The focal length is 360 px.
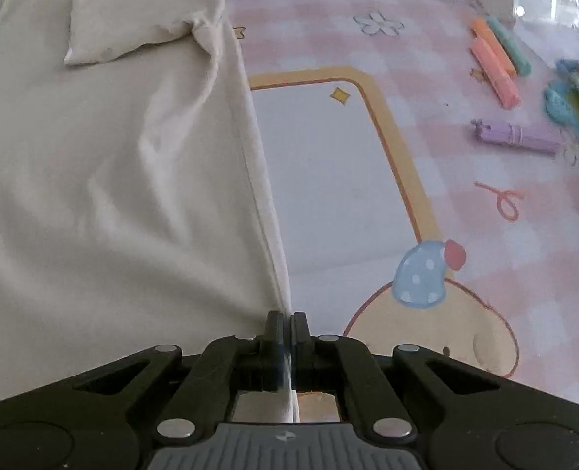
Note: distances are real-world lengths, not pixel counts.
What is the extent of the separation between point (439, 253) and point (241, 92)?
0.155m

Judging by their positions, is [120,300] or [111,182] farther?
[111,182]

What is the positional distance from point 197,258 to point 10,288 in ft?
0.393

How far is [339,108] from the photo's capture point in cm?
22.9

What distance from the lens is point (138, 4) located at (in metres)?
0.284

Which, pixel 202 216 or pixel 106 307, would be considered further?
pixel 202 216

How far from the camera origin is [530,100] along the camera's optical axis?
9.58 inches

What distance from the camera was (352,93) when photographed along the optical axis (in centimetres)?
23.5

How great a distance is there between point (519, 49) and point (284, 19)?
215 millimetres

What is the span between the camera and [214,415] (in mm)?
61

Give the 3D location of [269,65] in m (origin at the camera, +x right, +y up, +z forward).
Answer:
(-0.014, 0.122, 0.246)

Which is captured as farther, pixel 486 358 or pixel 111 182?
pixel 111 182

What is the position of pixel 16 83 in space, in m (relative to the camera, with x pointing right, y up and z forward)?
(-0.251, 0.140, 0.250)

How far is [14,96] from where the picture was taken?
0.793 ft

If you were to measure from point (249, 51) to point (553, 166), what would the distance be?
0.243 metres

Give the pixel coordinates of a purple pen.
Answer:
(516,134)

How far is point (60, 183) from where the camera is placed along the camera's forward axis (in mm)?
199

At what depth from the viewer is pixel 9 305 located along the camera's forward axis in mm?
164
